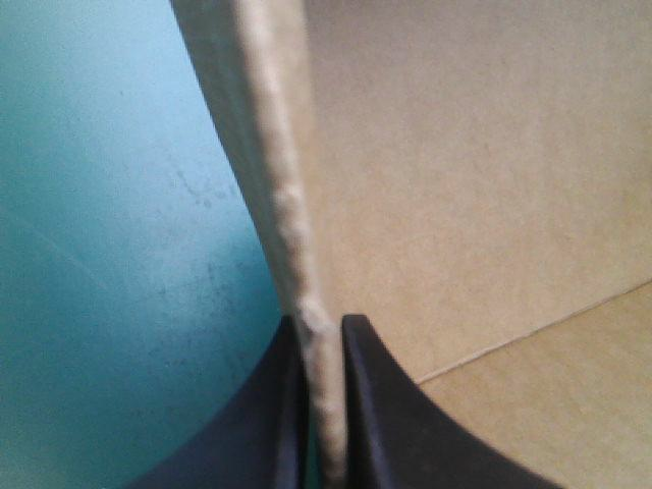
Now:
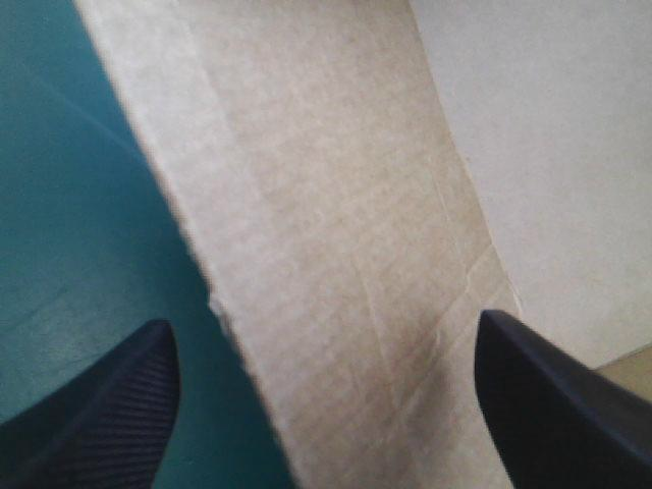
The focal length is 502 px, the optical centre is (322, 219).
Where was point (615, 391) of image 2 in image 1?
on the gripper
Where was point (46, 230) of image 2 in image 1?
[15, 325]
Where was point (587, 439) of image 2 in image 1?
on the gripper
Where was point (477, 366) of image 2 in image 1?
on the gripper
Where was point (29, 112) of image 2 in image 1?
[14, 253]
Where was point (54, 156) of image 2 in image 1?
[26, 278]
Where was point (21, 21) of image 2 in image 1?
[18, 204]
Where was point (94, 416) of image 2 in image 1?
on the gripper
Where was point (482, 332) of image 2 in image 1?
on the gripper
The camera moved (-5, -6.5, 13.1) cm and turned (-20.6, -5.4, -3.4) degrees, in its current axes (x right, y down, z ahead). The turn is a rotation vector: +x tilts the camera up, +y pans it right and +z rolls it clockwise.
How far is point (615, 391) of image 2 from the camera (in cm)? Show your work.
Match in image 1: it moves with the camera, so can't triangulate
Estimated depth: about 8.2 cm
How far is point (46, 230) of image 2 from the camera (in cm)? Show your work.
Match in image 1: (15, 325)
Lens distortion: small
Corrected for the turn = (15, 325) rotated by (20.6, 5.4, 3.4) degrees = (78, 126)
Shift in y = 126 - 230 = -104 px
Pixels from centre = 126 - 219 = -93 px
Depth = (focal length * move down - pixels from centre * move ahead) / shift = (502 * (-6.5) - (-93) * 13.1) / (-104) = (-3263 - (-1218.3)) / (-104) = -2044.7 / (-104) = 19.7 cm
